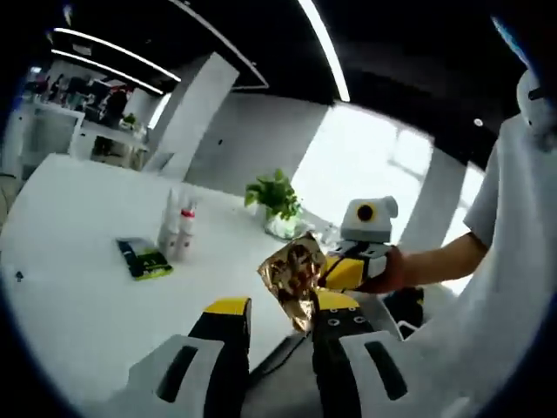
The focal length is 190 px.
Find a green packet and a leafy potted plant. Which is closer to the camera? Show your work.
Green packet: at (148, 263), depth ≈ 33.5 cm
Leafy potted plant: at (273, 192), depth ≈ 121.2 cm
Comparison: 33.5 < 121.2
Answer: green packet
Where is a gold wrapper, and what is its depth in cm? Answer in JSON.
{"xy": [291, 273], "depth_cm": 13.1}
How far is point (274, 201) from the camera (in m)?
1.206
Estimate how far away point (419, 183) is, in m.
2.025
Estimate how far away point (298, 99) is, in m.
2.858
